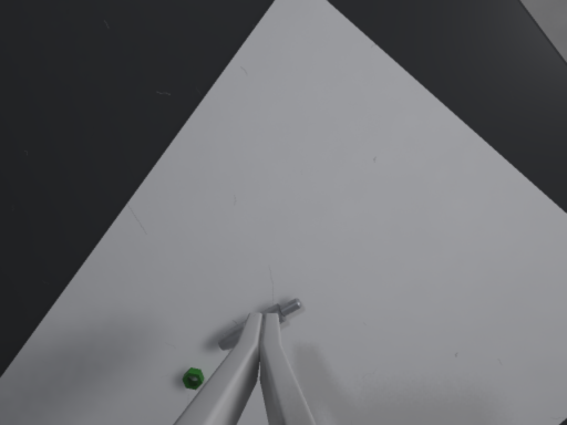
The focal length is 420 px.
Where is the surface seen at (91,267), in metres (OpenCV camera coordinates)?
(-0.098, 0.028, 0.213)

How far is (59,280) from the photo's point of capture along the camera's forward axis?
217 mm

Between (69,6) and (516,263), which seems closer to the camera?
(69,6)

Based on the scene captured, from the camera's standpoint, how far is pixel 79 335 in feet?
0.73

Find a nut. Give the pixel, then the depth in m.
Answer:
[193, 383], 0.226 m

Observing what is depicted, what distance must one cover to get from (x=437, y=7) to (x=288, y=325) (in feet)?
0.55

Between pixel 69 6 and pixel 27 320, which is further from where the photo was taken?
pixel 27 320

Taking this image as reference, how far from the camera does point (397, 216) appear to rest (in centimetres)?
20.3

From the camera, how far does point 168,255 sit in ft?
0.69

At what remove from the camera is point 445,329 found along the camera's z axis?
217mm

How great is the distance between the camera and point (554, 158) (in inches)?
7.71

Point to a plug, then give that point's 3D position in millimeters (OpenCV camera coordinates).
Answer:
(234, 331), at (-25, 61, 212)

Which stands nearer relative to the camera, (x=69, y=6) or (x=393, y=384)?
(x=69, y=6)

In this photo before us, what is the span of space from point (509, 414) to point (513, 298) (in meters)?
0.07

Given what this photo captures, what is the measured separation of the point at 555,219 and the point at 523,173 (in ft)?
0.09

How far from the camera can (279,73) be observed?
0.618 ft

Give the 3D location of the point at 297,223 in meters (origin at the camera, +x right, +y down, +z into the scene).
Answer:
(0.007, 0.005, 0.205)

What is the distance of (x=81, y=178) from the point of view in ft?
0.67

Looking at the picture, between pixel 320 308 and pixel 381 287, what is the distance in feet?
0.11
